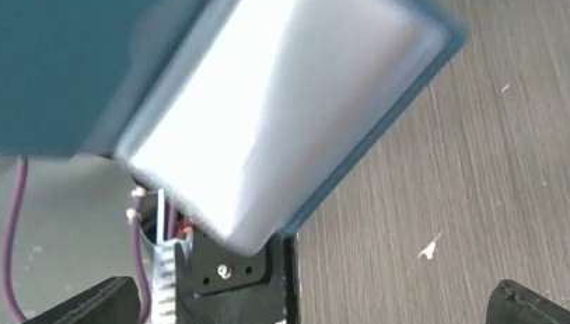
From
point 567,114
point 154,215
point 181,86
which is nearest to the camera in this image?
point 181,86

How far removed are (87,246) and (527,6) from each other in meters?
0.42

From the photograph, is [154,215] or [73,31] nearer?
[73,31]

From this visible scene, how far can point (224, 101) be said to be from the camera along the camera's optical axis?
18.3cm

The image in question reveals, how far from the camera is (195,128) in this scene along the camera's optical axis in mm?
187

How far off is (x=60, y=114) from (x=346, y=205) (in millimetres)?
291

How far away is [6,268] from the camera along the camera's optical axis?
2.045ft

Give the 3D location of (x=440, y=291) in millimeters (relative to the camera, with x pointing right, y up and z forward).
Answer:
(99, -82, 374)

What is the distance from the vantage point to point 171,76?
0.18 meters

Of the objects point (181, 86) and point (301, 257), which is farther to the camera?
point (301, 257)

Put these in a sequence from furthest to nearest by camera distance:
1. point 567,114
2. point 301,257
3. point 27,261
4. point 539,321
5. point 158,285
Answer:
point 27,261 → point 158,285 → point 301,257 → point 567,114 → point 539,321

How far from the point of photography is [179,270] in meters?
0.49

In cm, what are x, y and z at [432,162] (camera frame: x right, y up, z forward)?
(10.1, 0.0, 41.3)

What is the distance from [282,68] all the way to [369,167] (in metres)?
0.27

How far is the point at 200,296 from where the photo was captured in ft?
1.54

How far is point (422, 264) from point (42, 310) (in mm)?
372

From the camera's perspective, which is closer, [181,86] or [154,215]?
[181,86]

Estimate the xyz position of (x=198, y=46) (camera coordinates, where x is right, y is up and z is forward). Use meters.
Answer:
(-0.024, 0.032, 0.176)

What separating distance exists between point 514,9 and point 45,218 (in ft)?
1.55

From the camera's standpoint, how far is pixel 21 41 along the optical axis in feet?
0.50

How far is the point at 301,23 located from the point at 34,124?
0.08 metres

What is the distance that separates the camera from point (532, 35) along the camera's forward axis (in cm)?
41.0

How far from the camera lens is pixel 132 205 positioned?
1.824 ft
